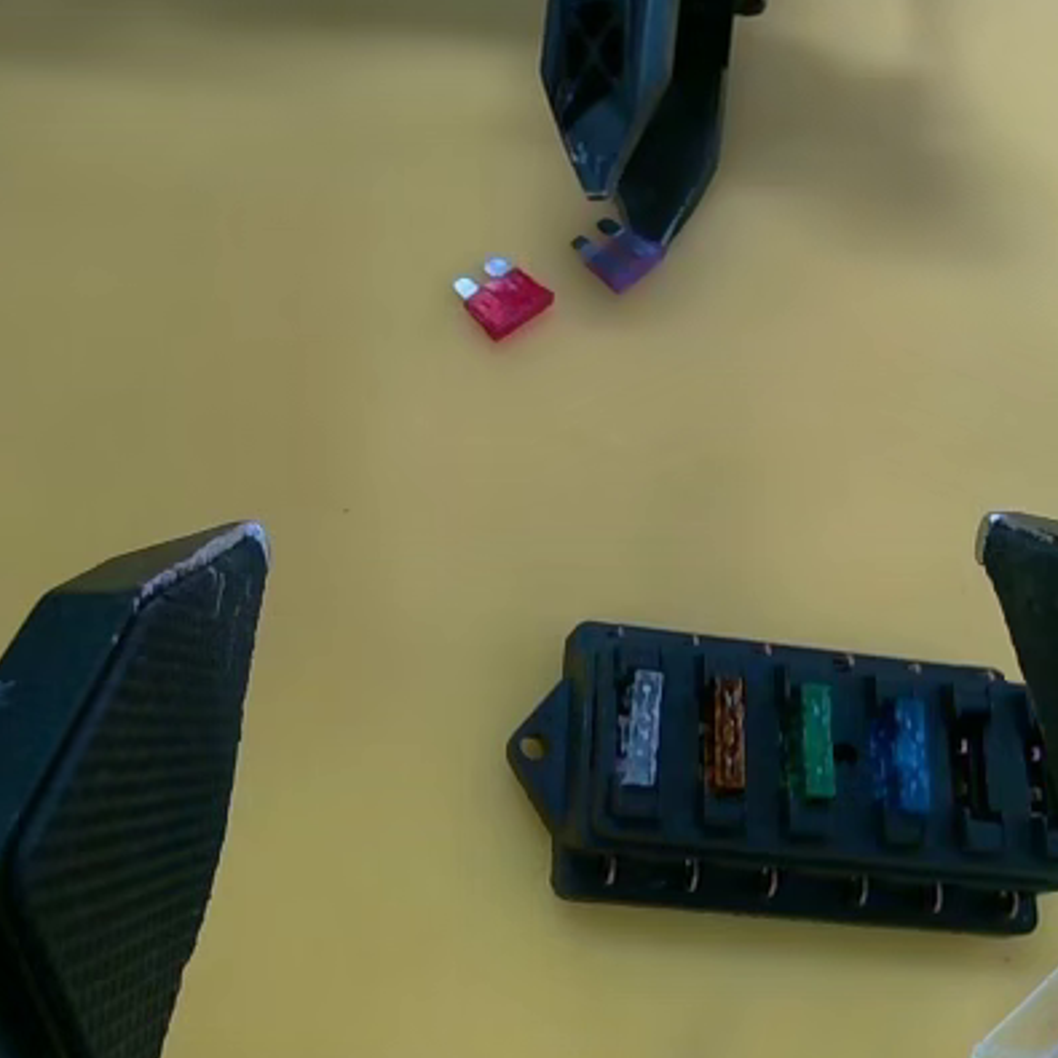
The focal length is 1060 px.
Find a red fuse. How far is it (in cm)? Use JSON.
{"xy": [512, 298], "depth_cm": 25.0}
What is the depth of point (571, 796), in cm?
18.5
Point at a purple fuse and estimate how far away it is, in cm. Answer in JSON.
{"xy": [620, 258], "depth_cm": 26.0}
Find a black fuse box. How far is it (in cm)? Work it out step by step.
Location: (703, 772)
Endpoints: (785, 914), (806, 650)
Size in the image = √((806 - 785)² + (914 - 650)²) = 265 px
Physical size ≈ 4.8 cm
Distance from the camera = focal length × physical size / size in the image = 1060 × 4.8 / 265 = 19.2 cm
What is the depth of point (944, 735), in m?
0.20
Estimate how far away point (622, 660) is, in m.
0.19
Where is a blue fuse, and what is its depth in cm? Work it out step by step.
Location: (898, 732)
Endpoints: (896, 700), (904, 812)
Size in the image = √((904 - 896)² + (812 - 700)²) = 112 px
Physical size ≈ 2.0 cm
Distance from the camera = focal length × physical size / size in the image = 1060 × 2.0 / 112 = 18.9 cm
